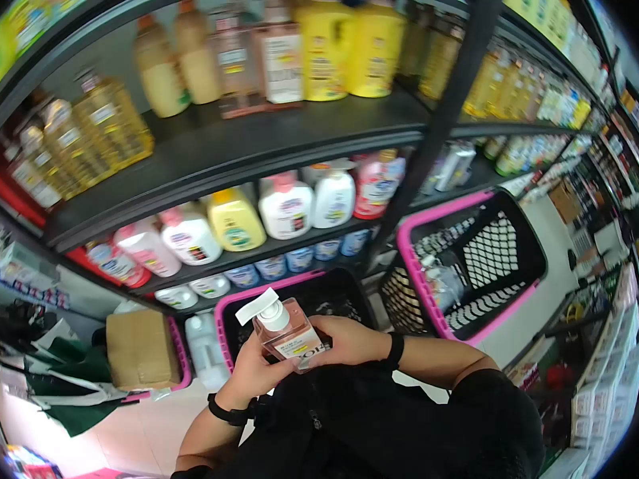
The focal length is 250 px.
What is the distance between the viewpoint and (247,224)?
0.555 m

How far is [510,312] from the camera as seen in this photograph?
0.481 metres

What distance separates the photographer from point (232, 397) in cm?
30.5

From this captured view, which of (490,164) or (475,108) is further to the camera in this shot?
(490,164)

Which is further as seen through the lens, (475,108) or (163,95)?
(475,108)

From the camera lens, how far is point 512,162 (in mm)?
761

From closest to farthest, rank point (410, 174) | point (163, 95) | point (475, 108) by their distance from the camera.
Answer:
point (163, 95), point (475, 108), point (410, 174)

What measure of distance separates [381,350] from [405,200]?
0.465m

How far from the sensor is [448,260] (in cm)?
100.4

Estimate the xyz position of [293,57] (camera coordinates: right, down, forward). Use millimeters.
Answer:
(-36, -284, 305)

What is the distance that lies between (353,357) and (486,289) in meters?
0.837

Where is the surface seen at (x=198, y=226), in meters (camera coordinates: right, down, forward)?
(-0.262, -0.028, 0.485)

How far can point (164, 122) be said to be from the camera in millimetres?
415

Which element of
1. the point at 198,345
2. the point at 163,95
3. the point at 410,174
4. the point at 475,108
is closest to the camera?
the point at 163,95

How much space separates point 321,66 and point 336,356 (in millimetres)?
482

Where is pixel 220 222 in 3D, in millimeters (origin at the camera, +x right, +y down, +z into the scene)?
(-214, -37, 504)

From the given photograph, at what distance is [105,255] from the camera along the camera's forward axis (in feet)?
1.325

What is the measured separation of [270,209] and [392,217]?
41.1 centimetres

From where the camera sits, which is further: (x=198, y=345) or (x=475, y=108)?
(x=198, y=345)

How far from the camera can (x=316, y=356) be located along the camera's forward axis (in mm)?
360

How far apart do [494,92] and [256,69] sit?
0.554 meters

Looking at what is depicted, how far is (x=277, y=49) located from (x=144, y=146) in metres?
0.289

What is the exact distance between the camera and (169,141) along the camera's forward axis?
1.402 ft
